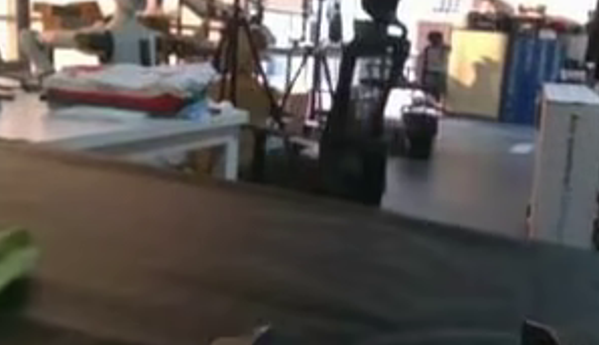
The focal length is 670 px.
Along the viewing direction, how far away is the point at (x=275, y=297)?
48.5 centimetres
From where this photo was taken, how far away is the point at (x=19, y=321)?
43.4 centimetres
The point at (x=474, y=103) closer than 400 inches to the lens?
yep
